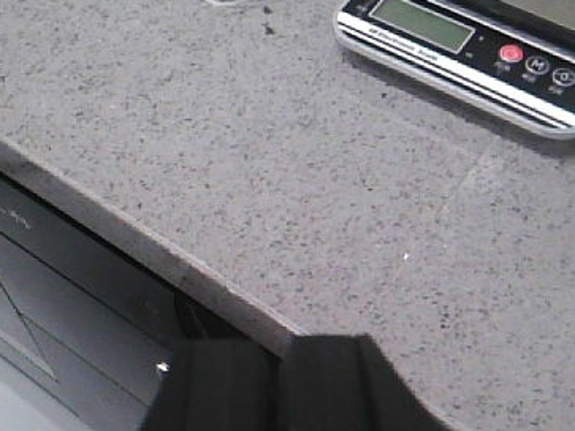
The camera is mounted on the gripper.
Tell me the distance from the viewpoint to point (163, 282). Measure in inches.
16.9
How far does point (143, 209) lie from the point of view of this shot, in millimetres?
380
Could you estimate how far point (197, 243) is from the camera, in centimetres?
37.1
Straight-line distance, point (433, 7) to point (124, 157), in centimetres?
18.8
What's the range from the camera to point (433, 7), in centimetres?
43.1
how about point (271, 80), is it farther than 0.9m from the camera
No.
